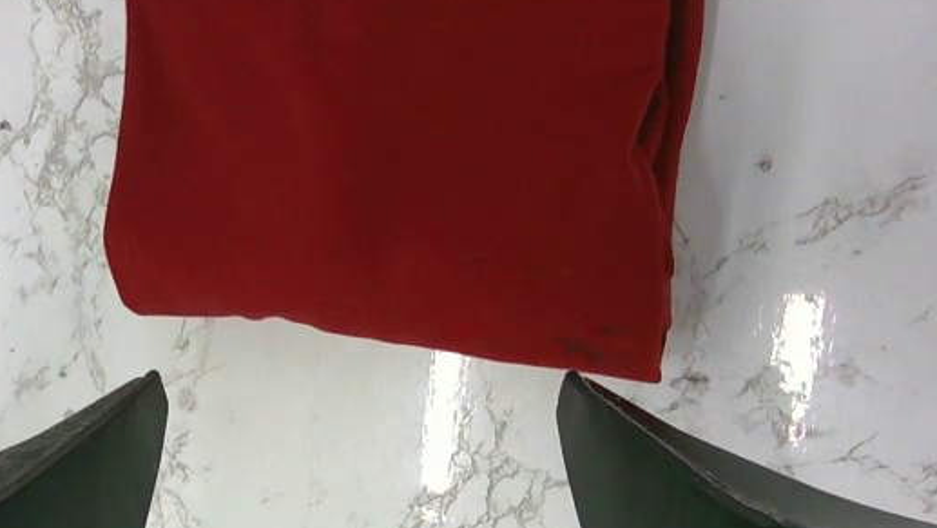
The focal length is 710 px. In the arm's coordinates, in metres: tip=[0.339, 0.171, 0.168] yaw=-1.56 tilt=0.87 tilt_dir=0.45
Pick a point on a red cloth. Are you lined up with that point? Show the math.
Red cloth: pixel (410, 71)
Where the gripper would land, going straight down: (505, 325)
Error right in the image ≈ -0.037 m
Error up in the image ≈ 0.090 m
Image right, in the arm's axes = (cos(yaw), sin(yaw)) = (cos(-1.56), sin(-1.56)) = (0.011, -1.000)
Image up, in the arm's axes = (-sin(yaw), cos(yaw)) = (1.000, 0.011)
Move = error right · image right + error up · image up = -0.037 · (0.011, -1.000) + 0.090 · (1.000, 0.011) = (0.090, 0.038) m
Target = tip + move = (0.339, 0.171) + (0.090, 0.038) = (0.429, 0.209) m
Distance to move = √(0.090² + 0.038²) = 0.098 m
Lined up (within 0.02 m)? 0.098 ≥ 0.02, so no
